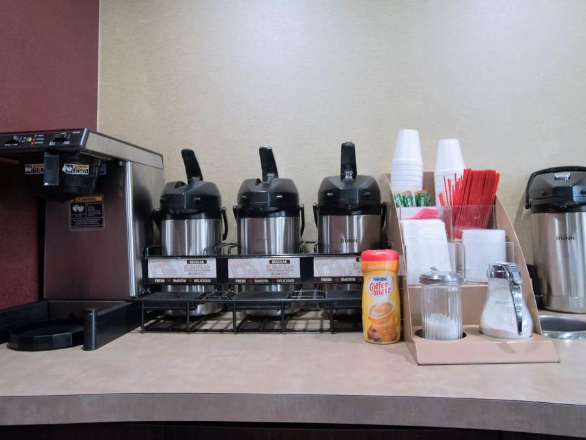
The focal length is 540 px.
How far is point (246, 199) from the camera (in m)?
1.28
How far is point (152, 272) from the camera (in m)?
1.25
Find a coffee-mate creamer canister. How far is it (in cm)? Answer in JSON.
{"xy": [381, 296], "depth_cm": 106.7}
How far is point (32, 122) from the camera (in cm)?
132.1
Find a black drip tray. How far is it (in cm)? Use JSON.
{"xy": [47, 335], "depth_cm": 107.0}
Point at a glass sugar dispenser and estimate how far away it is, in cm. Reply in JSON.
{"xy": [441, 305], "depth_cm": 102.3}
